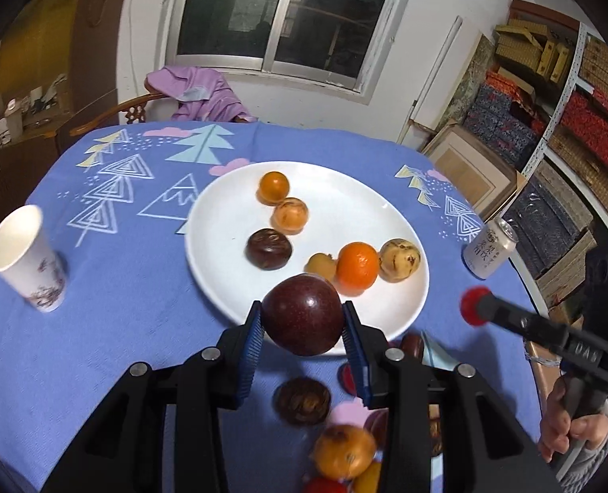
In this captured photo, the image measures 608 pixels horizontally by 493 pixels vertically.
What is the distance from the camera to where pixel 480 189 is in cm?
99.7

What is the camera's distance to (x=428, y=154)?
1.322 m

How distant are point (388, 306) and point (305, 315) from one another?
16.0cm

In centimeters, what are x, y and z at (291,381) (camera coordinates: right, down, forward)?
(-0.9, 9.7, 15.7)

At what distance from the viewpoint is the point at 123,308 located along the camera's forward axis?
170mm

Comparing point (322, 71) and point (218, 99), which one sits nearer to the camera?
point (218, 99)

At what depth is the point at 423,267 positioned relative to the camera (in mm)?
246

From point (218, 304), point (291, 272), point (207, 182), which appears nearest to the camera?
point (218, 304)

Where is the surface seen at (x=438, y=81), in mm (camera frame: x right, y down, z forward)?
(793, -978, 1044)

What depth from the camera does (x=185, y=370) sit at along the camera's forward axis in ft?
0.212

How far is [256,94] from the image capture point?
1.075m

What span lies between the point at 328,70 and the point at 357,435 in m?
1.506

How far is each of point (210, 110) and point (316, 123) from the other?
2.148 ft

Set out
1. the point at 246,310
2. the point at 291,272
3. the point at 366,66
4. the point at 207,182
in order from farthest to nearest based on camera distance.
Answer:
the point at 366,66 > the point at 207,182 > the point at 291,272 > the point at 246,310

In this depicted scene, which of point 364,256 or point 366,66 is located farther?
point 366,66

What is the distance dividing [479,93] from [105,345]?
188.8cm

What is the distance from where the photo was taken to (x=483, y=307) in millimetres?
132

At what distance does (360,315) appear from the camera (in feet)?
0.726

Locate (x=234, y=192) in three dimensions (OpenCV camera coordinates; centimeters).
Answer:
(-8.1, -6.4, 27.6)

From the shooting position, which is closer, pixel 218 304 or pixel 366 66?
pixel 218 304

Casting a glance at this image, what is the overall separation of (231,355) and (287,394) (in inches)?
3.85

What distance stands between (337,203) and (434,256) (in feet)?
0.540

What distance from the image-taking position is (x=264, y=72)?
1.058 meters
